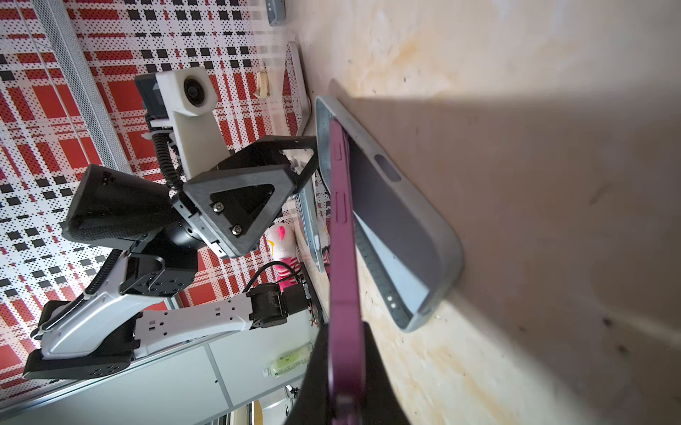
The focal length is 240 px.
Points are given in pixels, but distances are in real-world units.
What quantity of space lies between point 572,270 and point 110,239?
0.32m

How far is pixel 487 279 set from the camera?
80 millimetres

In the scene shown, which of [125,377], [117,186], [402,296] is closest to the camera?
[402,296]

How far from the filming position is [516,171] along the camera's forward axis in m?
0.06

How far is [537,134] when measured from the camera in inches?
2.18

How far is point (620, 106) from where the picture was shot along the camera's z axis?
42mm

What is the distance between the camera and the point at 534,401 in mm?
74

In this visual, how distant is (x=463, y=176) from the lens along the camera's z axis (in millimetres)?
79

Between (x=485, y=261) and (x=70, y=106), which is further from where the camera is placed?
(x=70, y=106)

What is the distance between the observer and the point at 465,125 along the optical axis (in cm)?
7.3

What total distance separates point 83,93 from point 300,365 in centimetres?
109.4

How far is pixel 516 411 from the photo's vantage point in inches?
3.20

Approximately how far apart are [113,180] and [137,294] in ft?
0.49

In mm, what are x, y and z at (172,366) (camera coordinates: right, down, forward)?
(-642, 557, 885)

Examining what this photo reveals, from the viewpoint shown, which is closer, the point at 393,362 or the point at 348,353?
the point at 348,353

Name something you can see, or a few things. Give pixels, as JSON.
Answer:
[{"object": "pale blue phone case", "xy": [405, 236]}, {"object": "purple-edged phone", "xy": [341, 239]}]

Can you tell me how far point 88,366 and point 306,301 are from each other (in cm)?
35.5

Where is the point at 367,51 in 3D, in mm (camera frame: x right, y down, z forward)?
(11, -72, 117)
